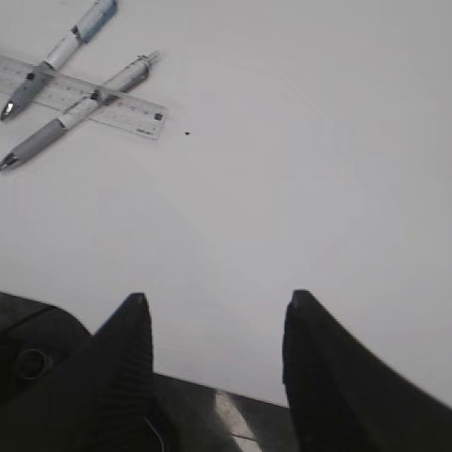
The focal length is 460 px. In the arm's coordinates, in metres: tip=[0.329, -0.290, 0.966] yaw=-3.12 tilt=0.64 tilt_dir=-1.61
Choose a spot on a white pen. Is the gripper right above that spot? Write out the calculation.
White pen: pixel (136, 72)
Spot straight below the gripper: (197, 307)
Gap right in the picture ≈ -0.047 m
Gap up in the picture ≈ 0.177 m
Picture right, in the arm's axes = (cos(yaw), sin(yaw)) = (cos(-3.12), sin(-3.12)) = (-1.000, -0.022)
Picture up, in the arm's axes = (-sin(yaw), cos(yaw)) = (0.022, -1.000)
Move = gap right × picture right + gap up × picture up = -0.047 × (-1.000, -0.022) + 0.177 × (0.022, -1.000) = (0.051, -0.176) m
New position = tip + move = (0.329, -0.290) + (0.051, -0.176) = (0.380, -0.466) m
Distance to move = √(0.051² + (-0.176)²) = 0.183 m
Lined up (within 0.02 m)? 0.183 ≥ 0.02, so no
